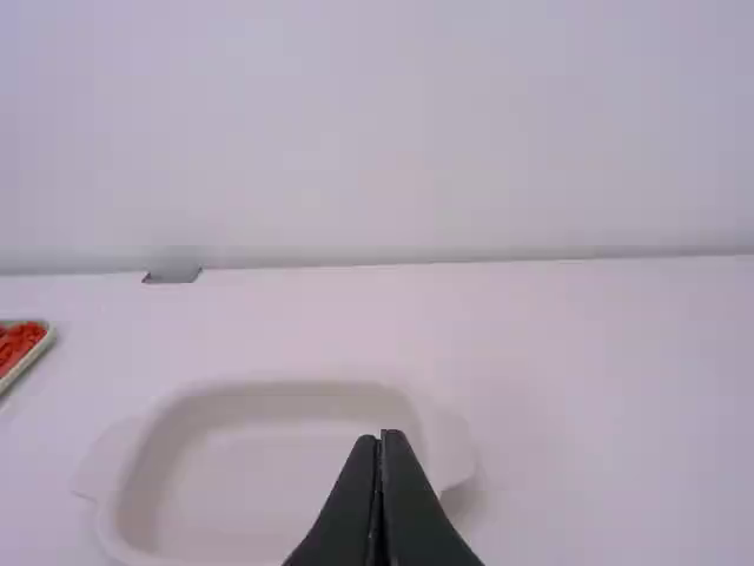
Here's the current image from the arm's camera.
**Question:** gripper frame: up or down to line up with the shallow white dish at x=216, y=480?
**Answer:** It's down.

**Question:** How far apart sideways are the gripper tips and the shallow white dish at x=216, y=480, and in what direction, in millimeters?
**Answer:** Maybe 112 millimeters left.

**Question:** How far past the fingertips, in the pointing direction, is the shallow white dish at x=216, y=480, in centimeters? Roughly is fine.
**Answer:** Still 15 centimeters.

